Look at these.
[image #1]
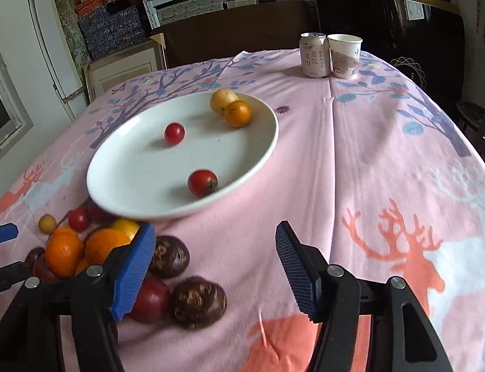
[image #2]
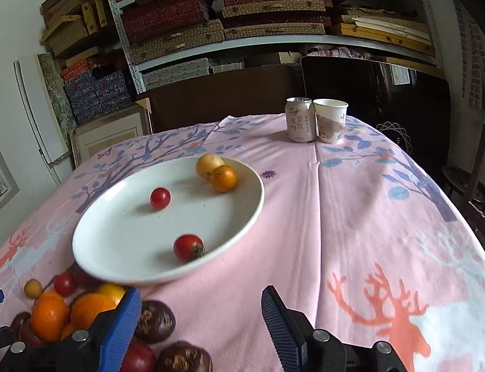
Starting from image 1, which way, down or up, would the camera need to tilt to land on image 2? Up.
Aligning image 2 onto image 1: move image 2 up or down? Up.
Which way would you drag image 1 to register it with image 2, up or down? Down.
